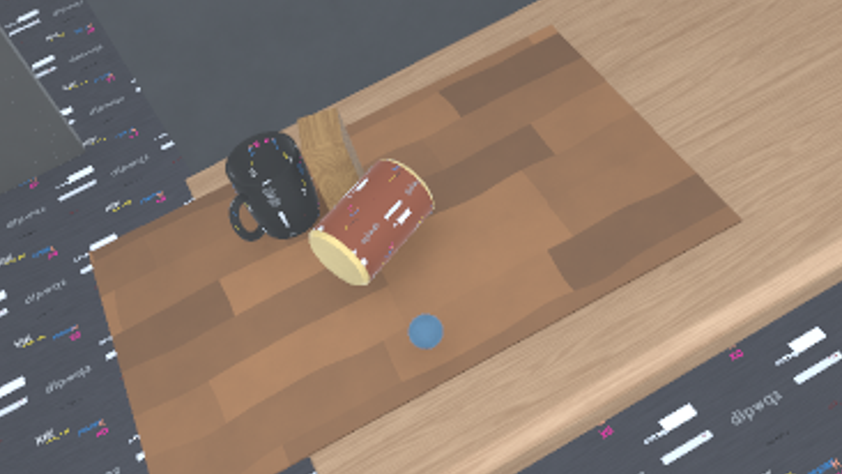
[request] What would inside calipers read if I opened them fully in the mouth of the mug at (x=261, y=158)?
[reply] 6.9 centimeters
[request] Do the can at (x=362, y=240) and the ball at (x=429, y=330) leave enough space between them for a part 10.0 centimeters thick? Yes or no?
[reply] no
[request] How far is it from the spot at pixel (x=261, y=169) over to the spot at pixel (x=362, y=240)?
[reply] 18.0 centimeters
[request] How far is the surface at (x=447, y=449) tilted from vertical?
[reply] 90°
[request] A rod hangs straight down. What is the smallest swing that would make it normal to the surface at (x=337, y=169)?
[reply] 90°
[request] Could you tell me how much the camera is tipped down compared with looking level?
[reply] 48°
